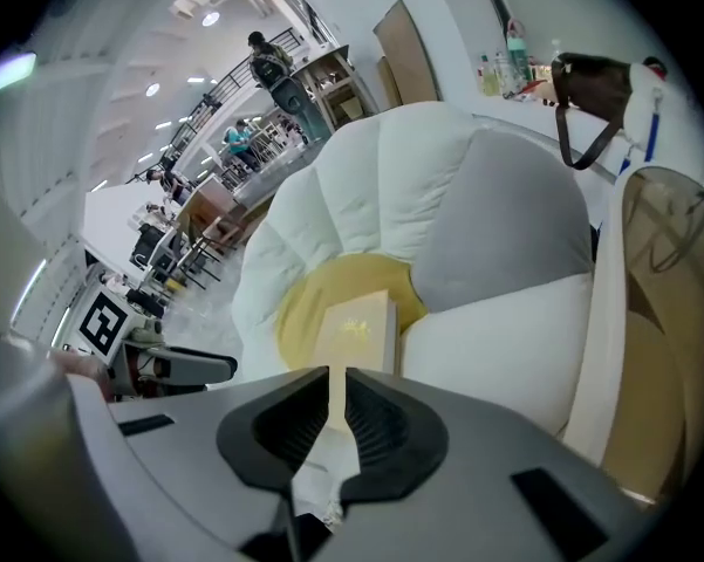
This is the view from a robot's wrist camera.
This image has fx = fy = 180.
Operator: Find the depth of the book at [359, 331]. No need to be exact. Answer in a sentence.
Robot: It's about 28 centimeters away.
Operator: Judging from the image, how far is the book at [359, 331] from the spot at [456, 228]? No need to be exact. Tell me briefly.
Robot: 23 centimeters or so.
Operator: Can you estimate how far the spot at [227, 355] is from the spot at [473, 203]? No need to be exact. Tell me briefly.
Robot: Roughly 129 centimeters.
Operator: Guess how far the spot at [451, 254] is from the lens. No need to be exact. Tell me briefly.
Robot: About 27 centimeters.
Operator: From this vantage point, how far off is the spot at [473, 203]? No need to be exact. Answer in a sentence.
Robot: I'd estimate 23 centimeters.
Operator: Could you estimate how far the spot at [227, 355] is from the camera? No need to be exact. Tell me briefly.
Robot: Around 90 centimeters.
Operator: Compute the norm of the vector from the spot at [485, 163] to the spot at [272, 302]. No need to be exact. Tell me briefly.
Robot: Looks like 61 centimeters.
Operator: Check whether the spot at [485, 163] lies at a greater depth than the spot at [312, 136].
Robot: no
